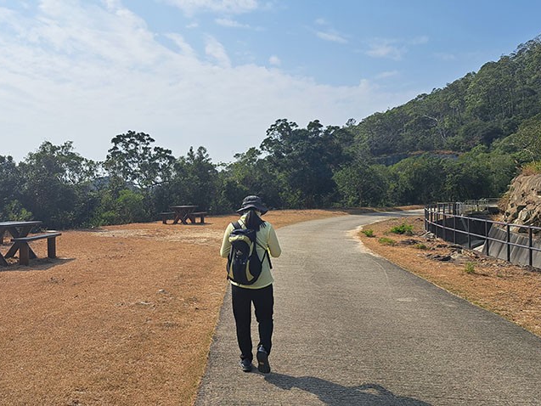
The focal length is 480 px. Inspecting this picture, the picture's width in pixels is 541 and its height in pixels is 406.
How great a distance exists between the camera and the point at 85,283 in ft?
28.9

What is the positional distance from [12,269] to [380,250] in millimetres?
10282

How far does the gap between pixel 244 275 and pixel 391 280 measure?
5.94 m

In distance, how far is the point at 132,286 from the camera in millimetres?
8499

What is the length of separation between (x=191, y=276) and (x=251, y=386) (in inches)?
239

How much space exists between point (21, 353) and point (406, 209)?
44751 mm

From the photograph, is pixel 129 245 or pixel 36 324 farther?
pixel 129 245

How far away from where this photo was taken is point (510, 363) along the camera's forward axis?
470 centimetres

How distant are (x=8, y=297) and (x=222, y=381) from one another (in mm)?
5046

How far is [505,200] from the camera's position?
85.8ft

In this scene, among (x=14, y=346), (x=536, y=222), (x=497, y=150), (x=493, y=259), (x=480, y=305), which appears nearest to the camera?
(x=14, y=346)

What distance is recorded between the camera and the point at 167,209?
120 ft

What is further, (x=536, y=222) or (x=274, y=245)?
(x=536, y=222)

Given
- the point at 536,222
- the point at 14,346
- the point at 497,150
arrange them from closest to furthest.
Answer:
the point at 14,346 → the point at 536,222 → the point at 497,150

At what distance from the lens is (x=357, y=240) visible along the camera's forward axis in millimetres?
18374

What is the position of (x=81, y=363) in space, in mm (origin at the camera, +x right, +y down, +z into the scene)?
(-1800, 1530, 4523)

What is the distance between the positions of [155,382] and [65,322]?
97.8 inches

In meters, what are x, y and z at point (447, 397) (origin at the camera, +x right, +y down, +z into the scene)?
(1.41, 1.55, 3.85)

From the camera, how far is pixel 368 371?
4.39 metres

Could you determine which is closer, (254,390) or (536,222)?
(254,390)

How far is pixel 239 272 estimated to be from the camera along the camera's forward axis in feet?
14.2

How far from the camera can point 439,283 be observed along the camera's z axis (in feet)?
30.8

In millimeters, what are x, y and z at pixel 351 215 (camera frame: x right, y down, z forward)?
(6401, 979, 38090)
